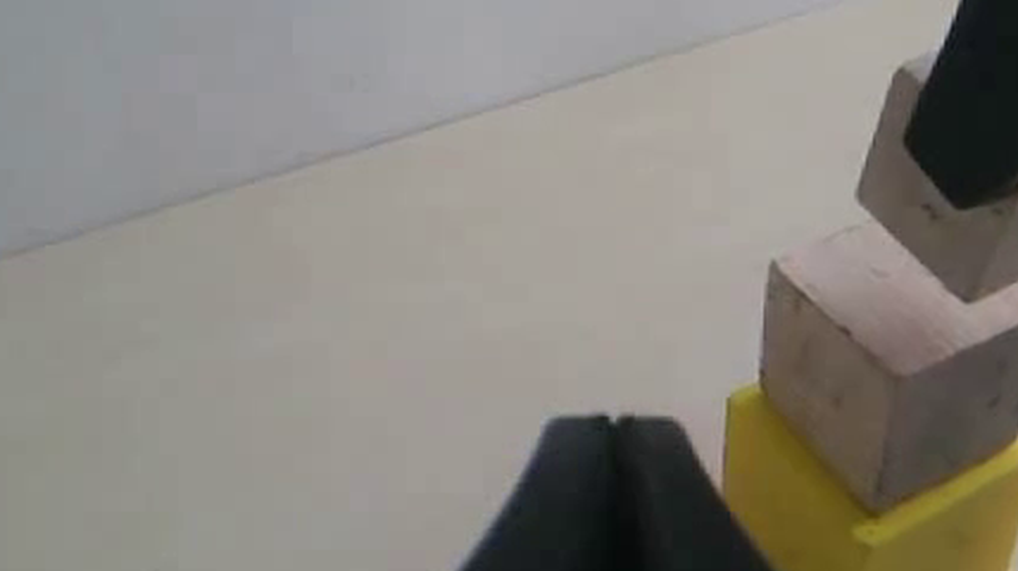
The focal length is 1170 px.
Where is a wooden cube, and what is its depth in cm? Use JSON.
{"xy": [897, 377], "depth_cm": 27.2}
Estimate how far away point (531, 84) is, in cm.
73.2
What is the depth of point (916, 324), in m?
0.283
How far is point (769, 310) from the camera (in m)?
0.312
